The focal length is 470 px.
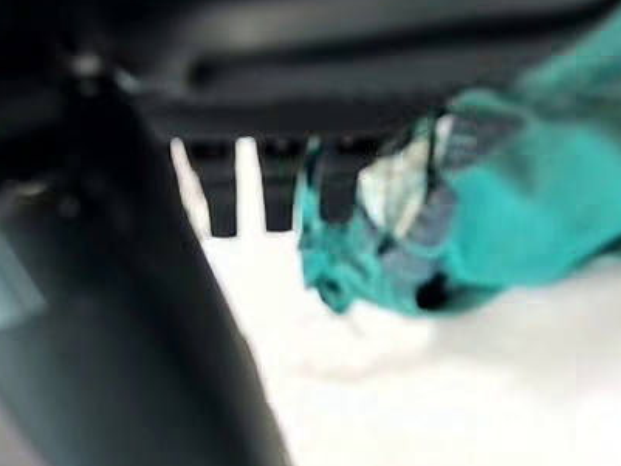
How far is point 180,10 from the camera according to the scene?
0.160 feet

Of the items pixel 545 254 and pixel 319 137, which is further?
pixel 545 254

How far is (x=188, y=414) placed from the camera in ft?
0.213

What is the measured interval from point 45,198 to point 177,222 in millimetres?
17

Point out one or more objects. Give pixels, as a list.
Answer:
- teal garment [590,167]

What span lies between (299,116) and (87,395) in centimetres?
5.3

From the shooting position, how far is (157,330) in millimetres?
59

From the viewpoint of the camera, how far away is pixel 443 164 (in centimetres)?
24.0

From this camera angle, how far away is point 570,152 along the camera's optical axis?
180 millimetres

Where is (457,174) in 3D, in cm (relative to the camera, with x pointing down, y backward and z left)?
(-2.8, -23.0, -7.0)

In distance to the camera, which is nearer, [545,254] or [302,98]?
[302,98]

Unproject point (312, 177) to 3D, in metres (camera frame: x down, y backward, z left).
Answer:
(-0.019, -0.158, 0.000)

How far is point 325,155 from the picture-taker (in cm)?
12.1

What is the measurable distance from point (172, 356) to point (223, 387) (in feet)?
0.036

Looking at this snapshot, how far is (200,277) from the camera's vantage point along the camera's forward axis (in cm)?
6.5

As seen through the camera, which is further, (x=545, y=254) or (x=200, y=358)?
(x=545, y=254)

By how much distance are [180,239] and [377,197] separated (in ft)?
0.758

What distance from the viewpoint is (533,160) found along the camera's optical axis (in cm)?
19.4
